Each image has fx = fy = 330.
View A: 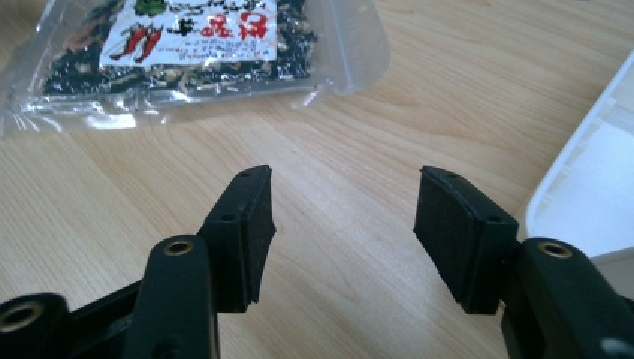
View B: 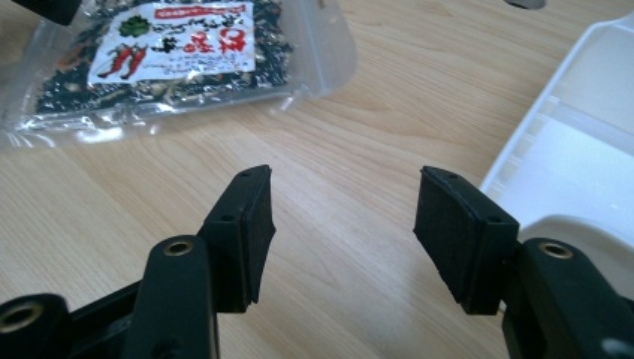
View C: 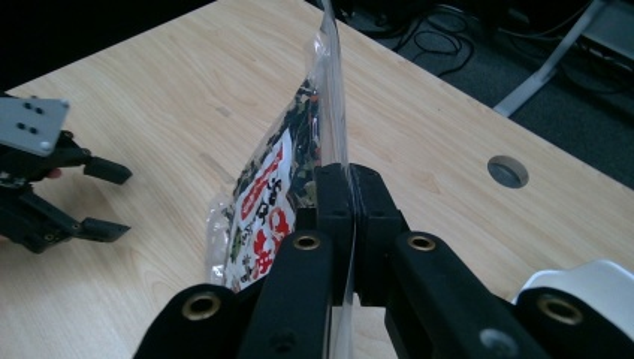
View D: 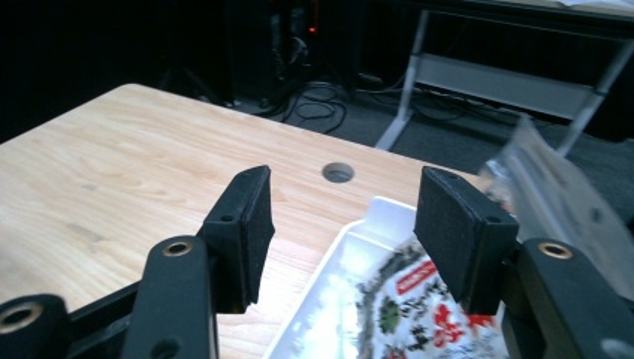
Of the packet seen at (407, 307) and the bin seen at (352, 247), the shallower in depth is the packet.
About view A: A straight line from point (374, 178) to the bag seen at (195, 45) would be 153 millimetres long.
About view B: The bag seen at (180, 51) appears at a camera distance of 245 millimetres.
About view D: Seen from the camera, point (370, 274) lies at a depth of 327 millimetres.
